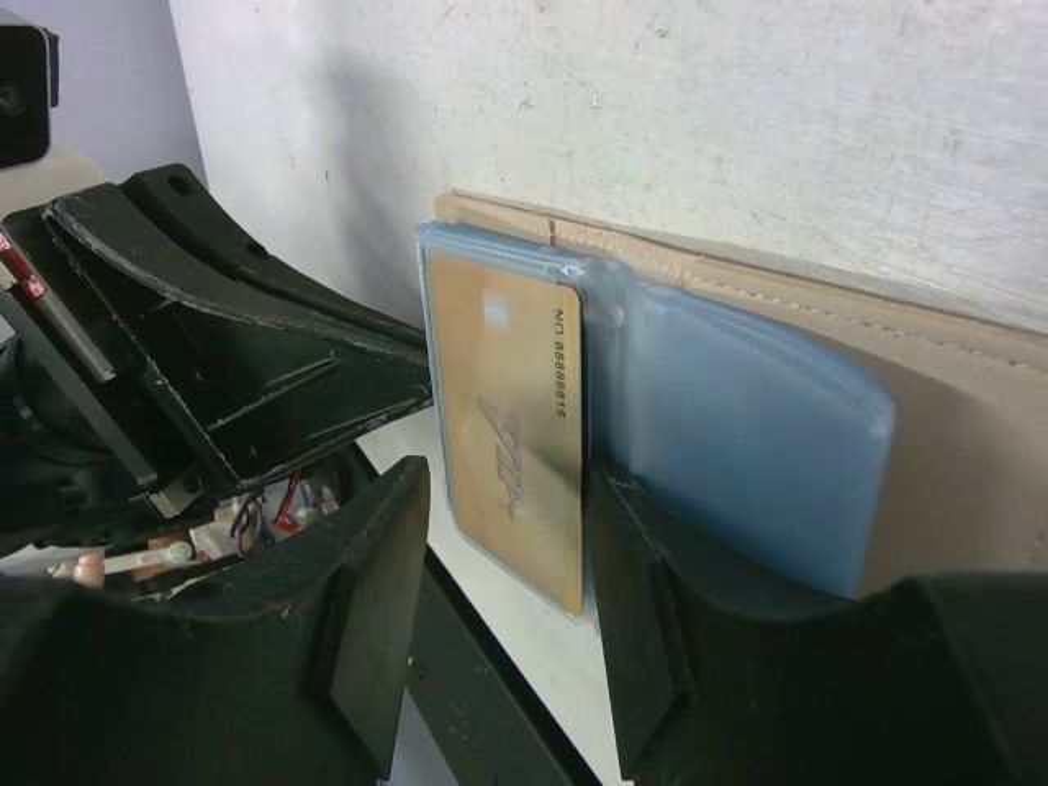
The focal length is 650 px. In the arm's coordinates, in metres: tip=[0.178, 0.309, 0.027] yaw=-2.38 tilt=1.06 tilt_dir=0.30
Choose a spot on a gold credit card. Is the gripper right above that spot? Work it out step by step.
Gold credit card: at (508, 328)
Where the gripper would land: (539, 460)
Gap right in the picture ~ -0.013 m
Gap up in the picture ~ 0.030 m
Picture right, in the arm's axes = (cos(yaw), sin(yaw)) = (cos(-2.38), sin(-2.38)) = (-0.724, -0.690)
Picture up, in the arm's axes = (-sin(yaw), cos(yaw)) = (0.690, -0.724)
Move = gap right * picture right + gap up * picture up = -0.013 * (-0.724, -0.690) + 0.030 * (0.690, -0.724) = (0.030, -0.013) m
Goal = tip + move = (0.178, 0.309) + (0.030, -0.013) = (0.208, 0.296) m
Length of the move = sqrt(0.030**2 + (-0.013)**2) = 0.033 m
Lined up (within 0.02 m)? 0.033 >= 0.02, so no
